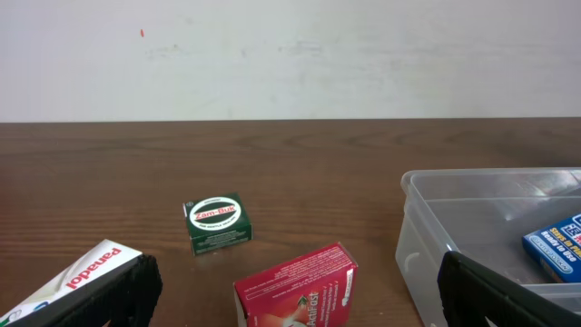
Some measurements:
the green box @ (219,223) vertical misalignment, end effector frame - down 12.3 cm
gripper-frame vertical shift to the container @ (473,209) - down 9.7 cm
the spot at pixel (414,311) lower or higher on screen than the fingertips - lower
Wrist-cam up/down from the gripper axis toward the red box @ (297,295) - down
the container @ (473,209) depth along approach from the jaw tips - 17.2 cm
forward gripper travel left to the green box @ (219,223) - 18.3 cm
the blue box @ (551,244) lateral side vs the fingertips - right
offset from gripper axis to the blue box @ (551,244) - right 25.2 cm, then down 12.3 cm
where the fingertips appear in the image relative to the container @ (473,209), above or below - below
